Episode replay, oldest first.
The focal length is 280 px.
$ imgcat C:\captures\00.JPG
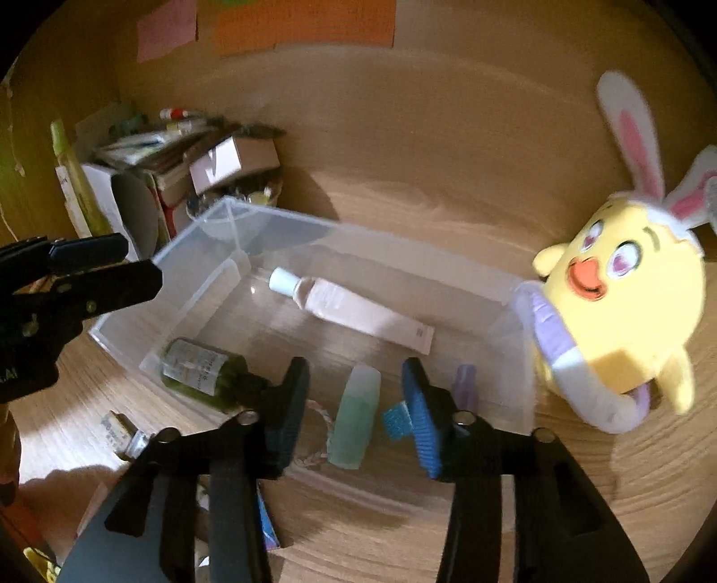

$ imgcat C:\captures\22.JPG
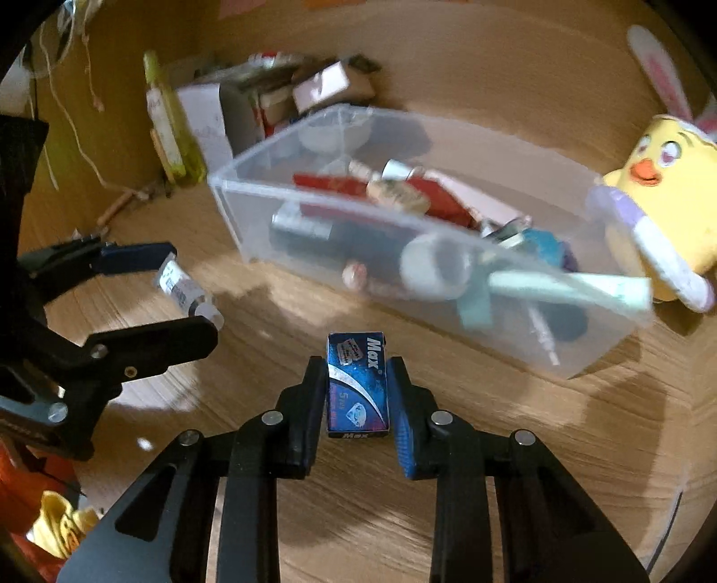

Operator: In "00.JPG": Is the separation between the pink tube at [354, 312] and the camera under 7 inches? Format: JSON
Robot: {"result": false}
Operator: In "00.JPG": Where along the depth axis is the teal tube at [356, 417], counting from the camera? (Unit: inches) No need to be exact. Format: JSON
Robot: {"result_in": 7}
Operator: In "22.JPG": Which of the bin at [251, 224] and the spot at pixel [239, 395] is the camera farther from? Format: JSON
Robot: {"result": "bin at [251, 224]"}
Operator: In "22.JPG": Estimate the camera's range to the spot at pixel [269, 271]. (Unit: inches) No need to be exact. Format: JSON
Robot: {"result_in": 8}
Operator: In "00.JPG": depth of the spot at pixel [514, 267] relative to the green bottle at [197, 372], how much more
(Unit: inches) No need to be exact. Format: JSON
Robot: {"result_in": 5}
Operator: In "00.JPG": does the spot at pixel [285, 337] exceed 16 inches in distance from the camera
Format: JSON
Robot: {"result": false}
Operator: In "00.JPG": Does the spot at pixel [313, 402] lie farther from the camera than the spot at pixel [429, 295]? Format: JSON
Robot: {"result": false}
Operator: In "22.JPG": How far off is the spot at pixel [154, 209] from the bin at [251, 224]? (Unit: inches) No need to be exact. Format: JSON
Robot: {"result_in": 10}
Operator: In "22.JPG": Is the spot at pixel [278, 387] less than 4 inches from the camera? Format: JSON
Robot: {"result": false}
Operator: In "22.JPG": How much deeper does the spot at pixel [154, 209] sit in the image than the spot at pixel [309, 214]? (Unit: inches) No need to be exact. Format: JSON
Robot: {"result_in": 7}
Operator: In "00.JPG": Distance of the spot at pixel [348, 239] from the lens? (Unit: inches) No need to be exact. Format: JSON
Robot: {"result_in": 8}
